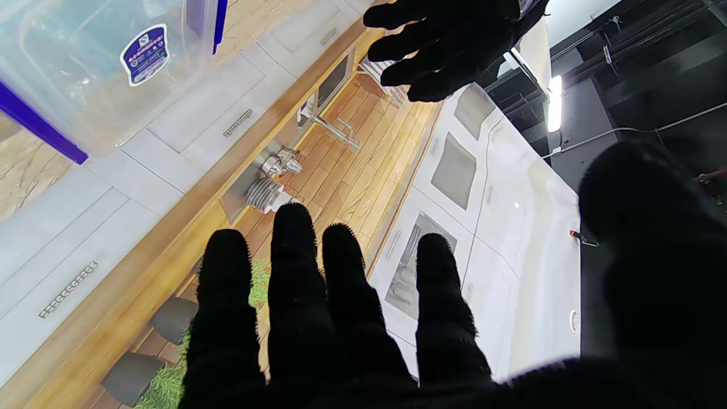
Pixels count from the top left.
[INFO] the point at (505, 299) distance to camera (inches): 33.2
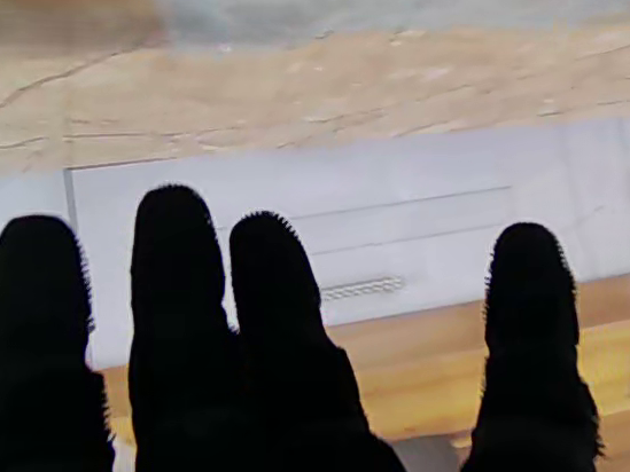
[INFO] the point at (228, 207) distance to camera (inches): 16.9
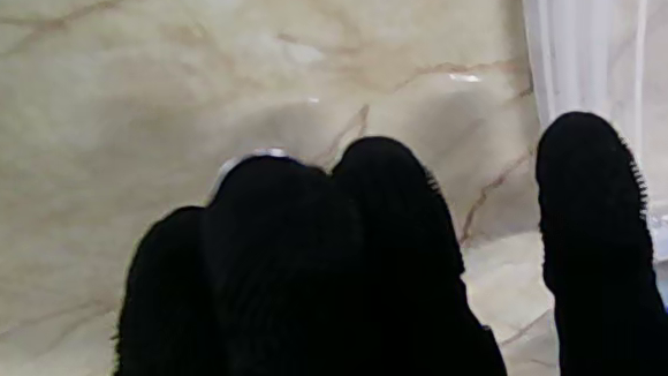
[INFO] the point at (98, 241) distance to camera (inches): 6.5
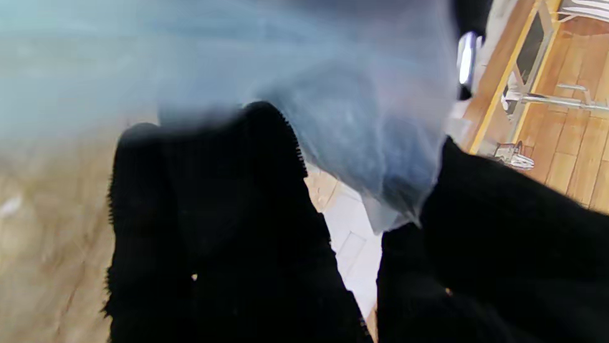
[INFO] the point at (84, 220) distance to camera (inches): 7.2
